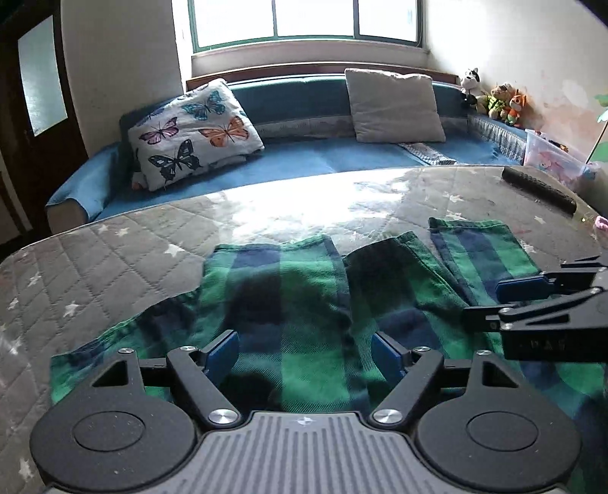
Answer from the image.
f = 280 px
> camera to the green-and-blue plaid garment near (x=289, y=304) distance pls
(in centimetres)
21.1 cm.
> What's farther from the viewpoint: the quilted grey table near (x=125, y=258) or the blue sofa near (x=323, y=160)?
The blue sofa, by depth.
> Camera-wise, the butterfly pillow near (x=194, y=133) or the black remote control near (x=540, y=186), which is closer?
Going with the black remote control.
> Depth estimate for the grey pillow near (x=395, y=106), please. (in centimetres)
146.9 cm.
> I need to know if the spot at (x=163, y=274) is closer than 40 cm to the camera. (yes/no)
yes
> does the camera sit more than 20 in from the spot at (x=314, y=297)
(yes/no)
no
